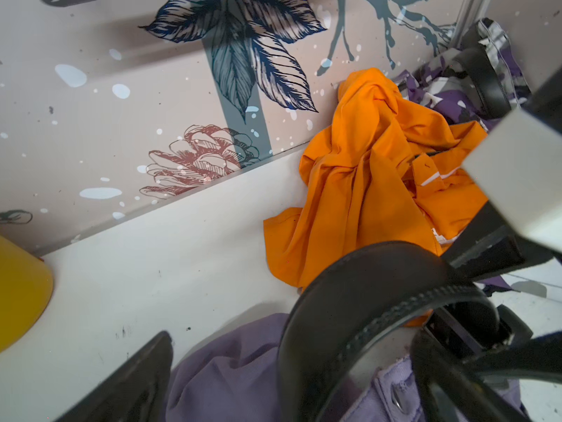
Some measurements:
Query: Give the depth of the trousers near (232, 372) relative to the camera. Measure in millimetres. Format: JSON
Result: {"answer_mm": 261}
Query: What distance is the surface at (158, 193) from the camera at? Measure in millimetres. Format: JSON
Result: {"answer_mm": 539}
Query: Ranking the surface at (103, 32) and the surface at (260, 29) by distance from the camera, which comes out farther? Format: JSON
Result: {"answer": "surface at (260, 29)"}
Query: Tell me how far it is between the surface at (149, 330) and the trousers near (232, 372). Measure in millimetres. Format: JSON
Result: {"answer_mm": 172}
